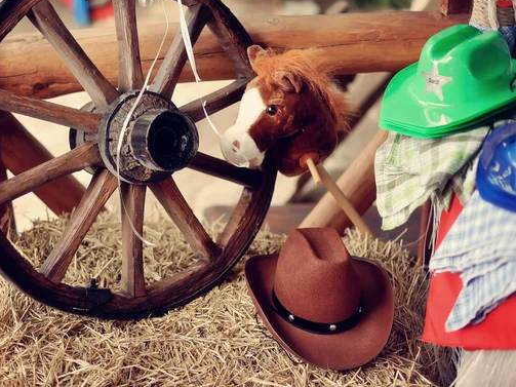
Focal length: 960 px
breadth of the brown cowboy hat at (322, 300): 0.9 feet
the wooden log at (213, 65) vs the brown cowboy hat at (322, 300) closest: the brown cowboy hat
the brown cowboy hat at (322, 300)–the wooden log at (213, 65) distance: 1.9 feet
